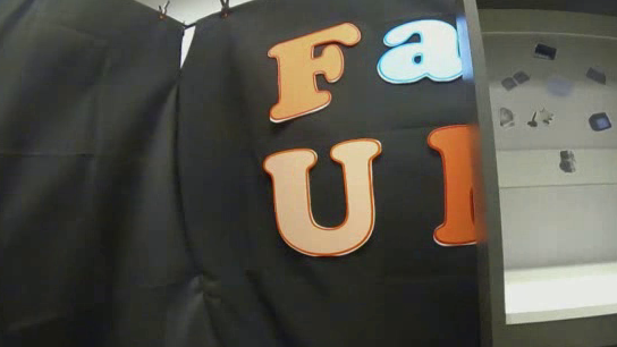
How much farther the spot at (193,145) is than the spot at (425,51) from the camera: 17 cm.
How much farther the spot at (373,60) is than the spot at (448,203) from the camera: 17 cm.
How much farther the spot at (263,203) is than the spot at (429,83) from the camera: 14 cm.
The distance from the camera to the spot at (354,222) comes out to 91 cm.
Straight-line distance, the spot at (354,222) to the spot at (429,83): 45 cm.
